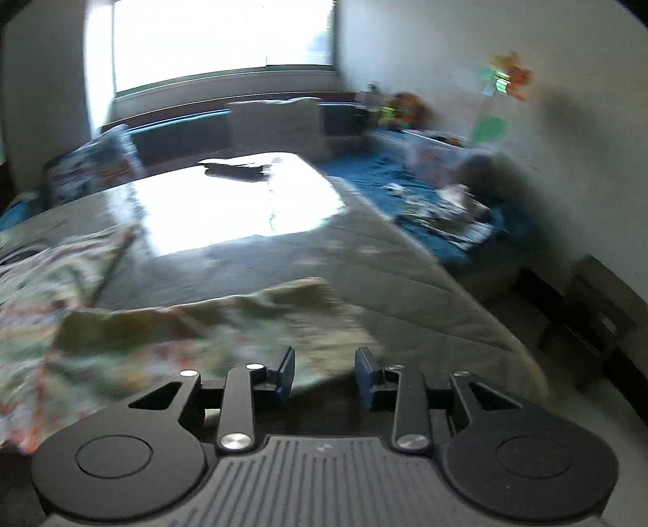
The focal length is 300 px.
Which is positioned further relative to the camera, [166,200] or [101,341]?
[166,200]

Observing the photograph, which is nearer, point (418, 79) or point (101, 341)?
point (101, 341)

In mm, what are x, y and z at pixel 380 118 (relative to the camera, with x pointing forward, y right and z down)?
(1810, 378, -1093)

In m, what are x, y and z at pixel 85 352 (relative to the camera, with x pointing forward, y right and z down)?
(0.179, -0.192, 0.058)

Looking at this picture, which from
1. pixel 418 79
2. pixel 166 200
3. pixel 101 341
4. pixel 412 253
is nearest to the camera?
pixel 101 341

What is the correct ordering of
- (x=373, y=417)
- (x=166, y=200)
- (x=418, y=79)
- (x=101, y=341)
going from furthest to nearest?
(x=418, y=79)
(x=166, y=200)
(x=101, y=341)
(x=373, y=417)

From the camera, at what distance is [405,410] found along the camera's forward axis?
0.070 meters

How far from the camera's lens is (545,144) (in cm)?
93.9

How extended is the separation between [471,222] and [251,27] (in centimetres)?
257.9

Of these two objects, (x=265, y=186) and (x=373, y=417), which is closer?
(x=373, y=417)

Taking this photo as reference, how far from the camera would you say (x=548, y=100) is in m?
0.836

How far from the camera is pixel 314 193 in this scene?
0.436m

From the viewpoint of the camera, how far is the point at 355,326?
208 millimetres

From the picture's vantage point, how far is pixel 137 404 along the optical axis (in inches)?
2.66

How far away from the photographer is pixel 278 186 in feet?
1.531

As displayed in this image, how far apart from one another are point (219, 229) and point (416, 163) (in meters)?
1.361

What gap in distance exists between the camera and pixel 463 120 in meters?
1.356

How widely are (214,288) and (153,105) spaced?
8.559ft

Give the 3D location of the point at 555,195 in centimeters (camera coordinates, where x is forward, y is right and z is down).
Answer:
(97.5, 99.5, -36.4)

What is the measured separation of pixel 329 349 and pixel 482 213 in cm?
112.8

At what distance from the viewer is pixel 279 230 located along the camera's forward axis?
34.0 centimetres

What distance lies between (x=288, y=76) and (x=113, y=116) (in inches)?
63.09

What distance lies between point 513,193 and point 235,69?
246.5 cm
